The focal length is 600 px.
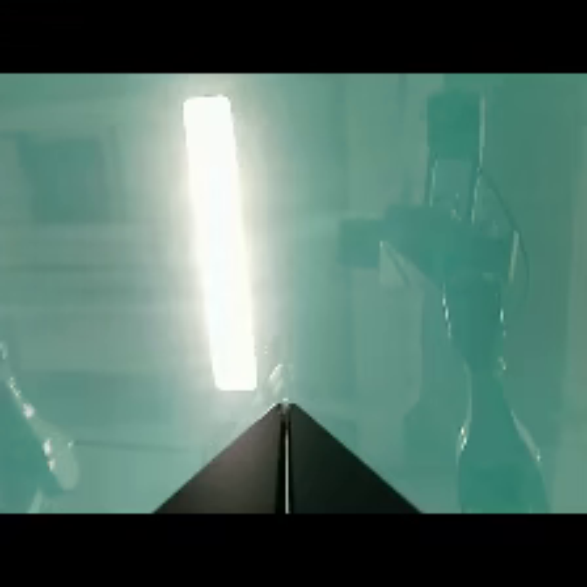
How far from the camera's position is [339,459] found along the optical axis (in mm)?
127

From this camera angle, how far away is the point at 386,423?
0.305 meters

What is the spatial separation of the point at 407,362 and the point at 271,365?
0.068 m

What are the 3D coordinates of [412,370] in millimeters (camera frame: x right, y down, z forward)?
(77, 22, 294)

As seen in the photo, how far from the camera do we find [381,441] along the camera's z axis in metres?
0.309

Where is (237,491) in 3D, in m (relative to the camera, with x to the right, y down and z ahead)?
(-0.003, 0.031, 0.113)

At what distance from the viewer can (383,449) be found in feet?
1.018

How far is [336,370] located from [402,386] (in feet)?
0.108

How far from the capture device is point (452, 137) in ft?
0.851

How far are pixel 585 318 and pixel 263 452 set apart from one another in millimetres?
203

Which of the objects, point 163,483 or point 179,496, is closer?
point 179,496

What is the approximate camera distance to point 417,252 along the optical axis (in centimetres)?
27.7

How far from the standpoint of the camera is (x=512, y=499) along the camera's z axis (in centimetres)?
30.4

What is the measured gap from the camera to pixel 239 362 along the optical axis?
0.314m

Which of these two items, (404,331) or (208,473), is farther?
(404,331)

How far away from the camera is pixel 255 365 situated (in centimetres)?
31.2

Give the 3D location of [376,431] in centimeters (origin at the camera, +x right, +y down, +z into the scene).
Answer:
(6.2, 5.4, 30.8)

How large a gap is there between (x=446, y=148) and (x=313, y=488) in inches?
7.66

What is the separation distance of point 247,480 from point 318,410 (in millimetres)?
197

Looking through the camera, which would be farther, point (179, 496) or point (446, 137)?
point (446, 137)

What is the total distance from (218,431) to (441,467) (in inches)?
4.65
